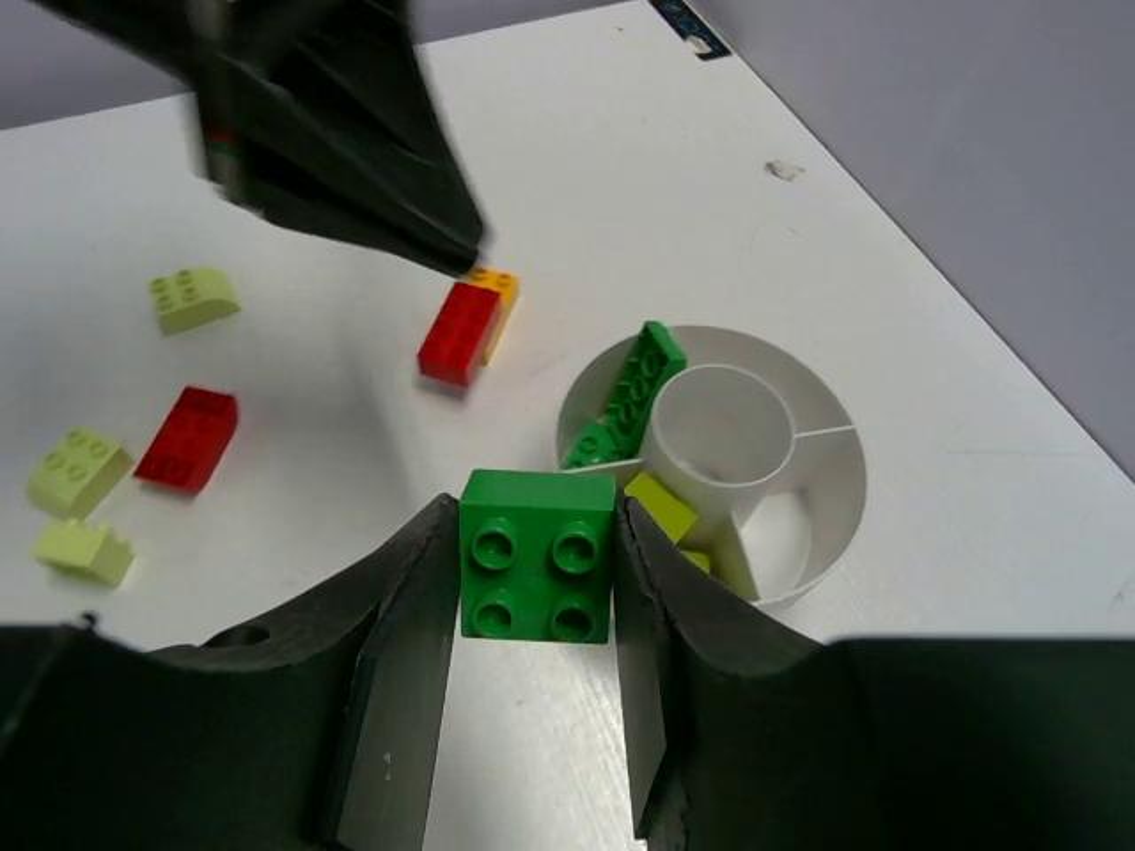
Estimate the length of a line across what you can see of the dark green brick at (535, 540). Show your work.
Physical size ≈ 3.5 cm
Endpoints: (531, 641), (539, 473)
Size in the image = √((539 − 531)² + (641 − 473)²) = 168 px
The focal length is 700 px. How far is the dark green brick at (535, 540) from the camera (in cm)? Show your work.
Distance from the camera = focal length × physical size / size in the image = 700 × 3.5 / 168 = 14.6 cm
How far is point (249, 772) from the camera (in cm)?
5.5
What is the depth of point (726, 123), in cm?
59.6
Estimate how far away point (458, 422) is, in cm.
43.1
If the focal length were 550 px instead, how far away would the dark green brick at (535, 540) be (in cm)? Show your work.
Distance from the camera = focal length × physical size / size in the image = 550 × 3.5 / 168 = 11.5 cm
